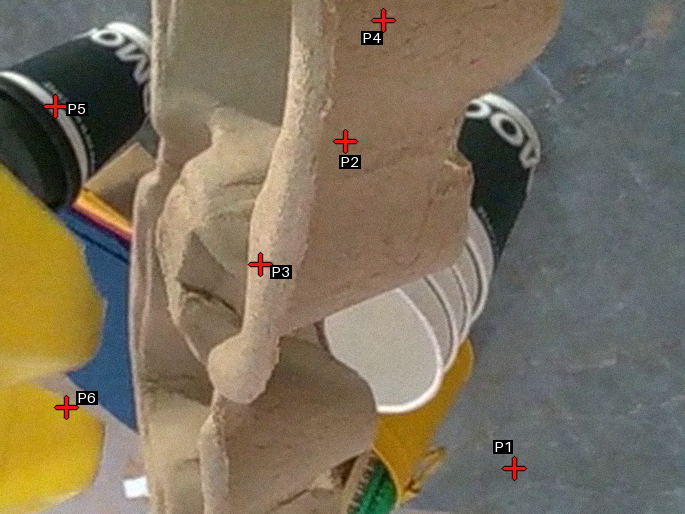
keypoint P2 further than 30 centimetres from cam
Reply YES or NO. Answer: NO
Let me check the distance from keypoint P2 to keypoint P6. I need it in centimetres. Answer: ~9.7 centimetres
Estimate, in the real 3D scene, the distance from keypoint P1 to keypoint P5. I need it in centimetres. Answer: ~39.3 centimetres
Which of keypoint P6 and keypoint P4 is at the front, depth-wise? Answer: keypoint P4
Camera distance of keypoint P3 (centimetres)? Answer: ~11.6 centimetres
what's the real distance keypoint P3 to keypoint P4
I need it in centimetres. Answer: ~3.8 centimetres
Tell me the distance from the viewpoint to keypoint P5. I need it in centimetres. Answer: ~46.4 centimetres
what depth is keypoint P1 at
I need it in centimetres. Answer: ~61.6 centimetres
